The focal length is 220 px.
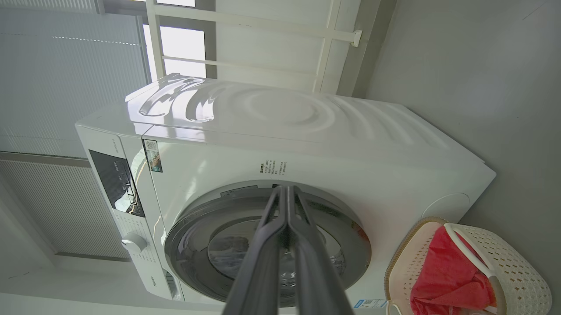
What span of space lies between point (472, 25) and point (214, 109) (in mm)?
694

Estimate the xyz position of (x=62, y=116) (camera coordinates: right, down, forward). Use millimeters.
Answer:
(-1564, -296, 1513)

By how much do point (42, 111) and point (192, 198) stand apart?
1899mm

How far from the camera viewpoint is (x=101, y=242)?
2.141 meters

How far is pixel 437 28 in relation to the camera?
2.126 ft

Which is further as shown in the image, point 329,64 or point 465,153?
point 329,64

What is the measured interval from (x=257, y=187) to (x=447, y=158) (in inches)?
15.20

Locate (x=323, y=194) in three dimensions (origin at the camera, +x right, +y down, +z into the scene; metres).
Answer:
(0.087, 0.070, 0.402)

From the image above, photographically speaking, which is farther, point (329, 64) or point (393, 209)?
point (329, 64)

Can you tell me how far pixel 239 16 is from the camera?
98.0 centimetres

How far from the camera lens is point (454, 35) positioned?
0.584m

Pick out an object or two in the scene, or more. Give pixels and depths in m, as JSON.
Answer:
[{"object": "door", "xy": [197, 223], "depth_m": 0.427}]

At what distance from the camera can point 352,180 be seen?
16.15 inches

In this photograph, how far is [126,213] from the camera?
1.612 ft

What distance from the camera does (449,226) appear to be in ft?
1.244

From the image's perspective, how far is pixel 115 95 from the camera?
143.5 centimetres

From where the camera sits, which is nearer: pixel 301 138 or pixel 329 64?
pixel 301 138

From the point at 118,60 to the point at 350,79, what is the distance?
1.419 m
